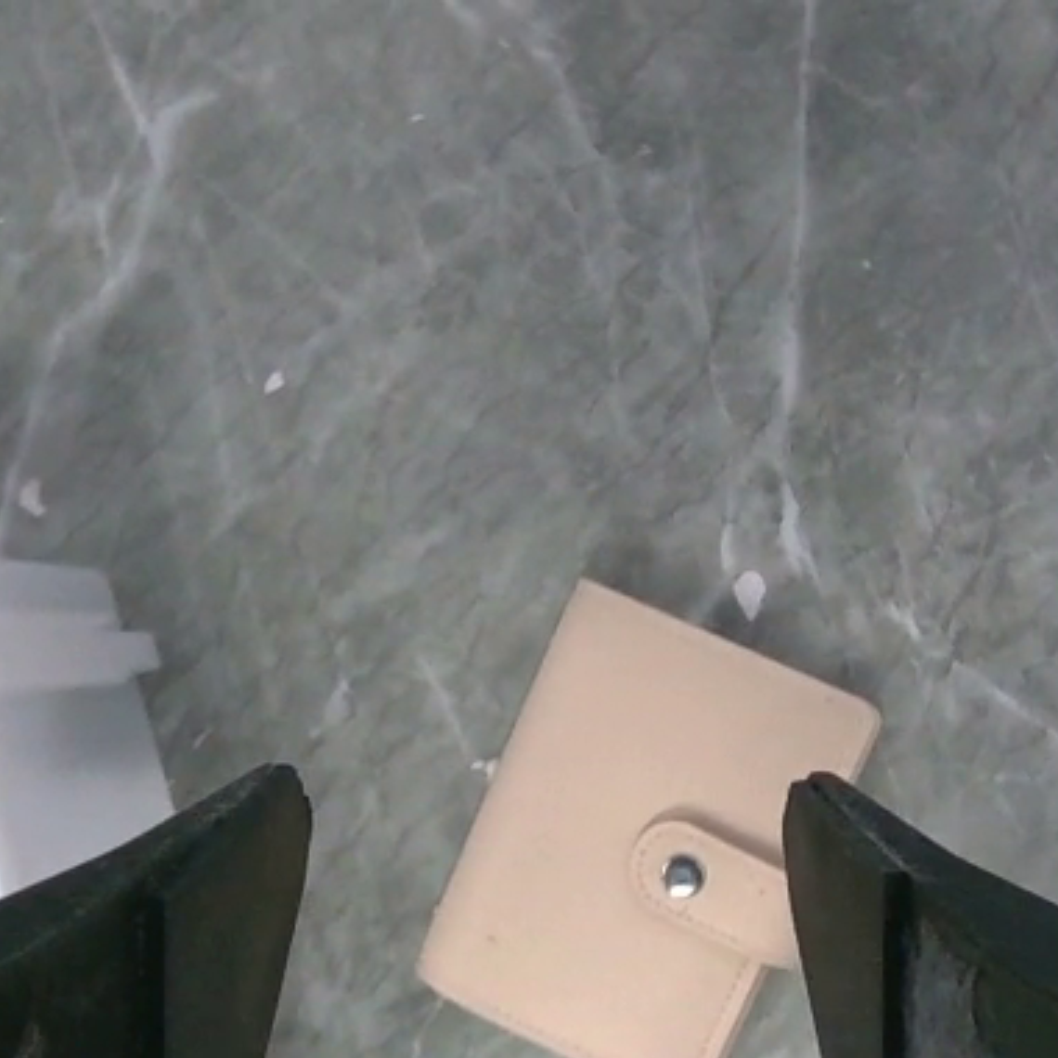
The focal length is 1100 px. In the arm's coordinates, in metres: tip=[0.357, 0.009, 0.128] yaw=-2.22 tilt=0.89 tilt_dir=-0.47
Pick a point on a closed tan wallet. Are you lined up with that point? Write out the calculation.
Closed tan wallet: at (622, 808)
Going straight down, the gripper lands at: (667, 730)
Gap right in the picture ≈ -0.011 m
Gap up in the picture ≈ -0.018 m
Picture right, in the arm's axes = (cos(yaw), sin(yaw)) = (cos(-2.22), sin(-2.22)) = (-0.605, -0.797)
Picture up, in the arm's axes = (-sin(yaw), cos(yaw)) = (0.797, -0.605)
Move = gap right * picture right + gap up * picture up = -0.011 * (-0.605, -0.797) + (-0.018) * (0.797, -0.605) = (-0.008, 0.020) m
Goal = tip + move = (0.357, 0.009) + (-0.008, 0.020) = (0.349, 0.029) m
Distance to move = sqrt((-0.008)^2 + 0.020^2) = 0.022 m
Lined up (within 0.02 m)? 0.022 >= 0.02, so no
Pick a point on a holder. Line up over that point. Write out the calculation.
Holder: at (23, 755)
Going straight down, the gripper lands at: (667, 730)
Gap right in the picture ≈ -0.130 m
Gap up in the picture ≈ -0.004 m
Picture right, in the arm's axes = (cos(yaw), sin(yaw)) = (cos(-2.22), sin(-2.22)) = (-0.605, -0.797)
Picture up, in the arm's axes = (-sin(yaw), cos(yaw)) = (0.797, -0.605)
Move = gap right * picture right + gap up * picture up = -0.130 * (-0.605, -0.797) + (-0.004) * (0.797, -0.605) = (0.075, 0.106) m
Goal = tip + move = (0.357, 0.009) + (0.075, 0.106) = (0.432, 0.115) m
Distance to move = sqrt(0.075^2 + 0.106^2) = 0.130 m
Lined up to begin with (within 0.02 m)? 0.130 >= 0.02, so no
